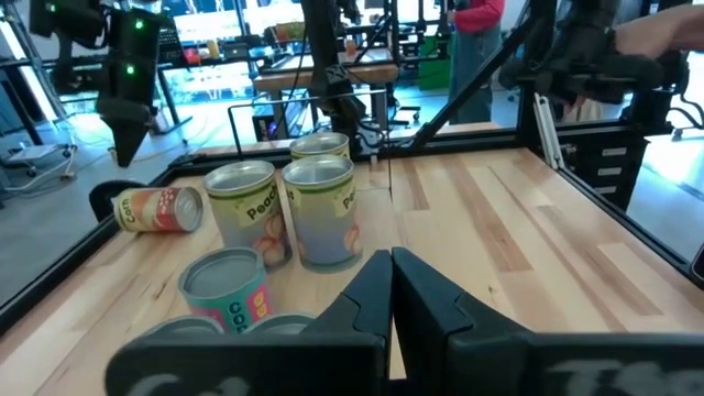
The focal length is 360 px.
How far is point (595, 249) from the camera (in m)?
0.417
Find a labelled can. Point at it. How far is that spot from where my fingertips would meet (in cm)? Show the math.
Where the fingertips would meet: pixel (388, 264), depth ≈ 11.0 cm
Labelled can: pixel (240, 183), depth ≈ 33.3 cm
Ahead = object depth - fingertip depth = 33.3 - 11.0 = 22.3 cm
Right of the fingertips ≈ -11.8 cm
Down from the fingertips ≈ -3.6 cm
Straight-line distance = √(ahead² + right² + down²) = √(22.3² + (-11.8)² + (-3.6)²) = 25.5 cm
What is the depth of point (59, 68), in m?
0.440
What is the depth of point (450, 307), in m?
0.068
